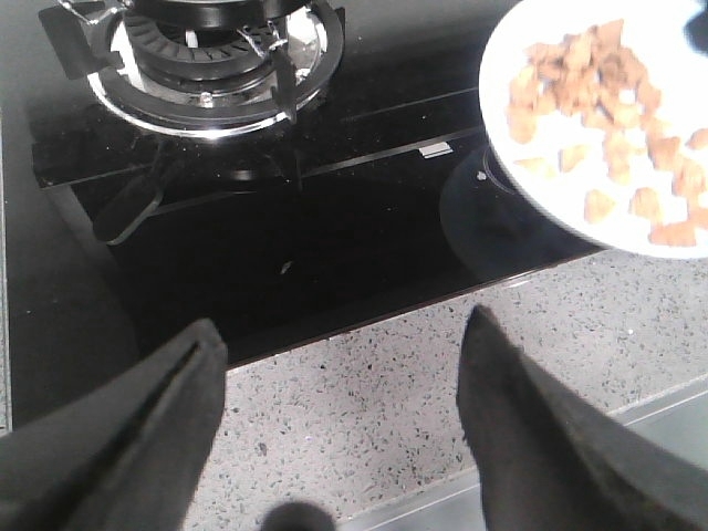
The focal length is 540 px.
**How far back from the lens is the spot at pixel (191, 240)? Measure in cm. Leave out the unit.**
32

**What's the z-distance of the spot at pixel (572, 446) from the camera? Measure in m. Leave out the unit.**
0.08

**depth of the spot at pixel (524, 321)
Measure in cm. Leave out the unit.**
31

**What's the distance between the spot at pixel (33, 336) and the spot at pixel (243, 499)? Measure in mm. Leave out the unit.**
137

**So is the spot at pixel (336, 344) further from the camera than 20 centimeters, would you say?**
Yes.

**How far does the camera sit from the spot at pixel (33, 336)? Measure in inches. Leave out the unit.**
11

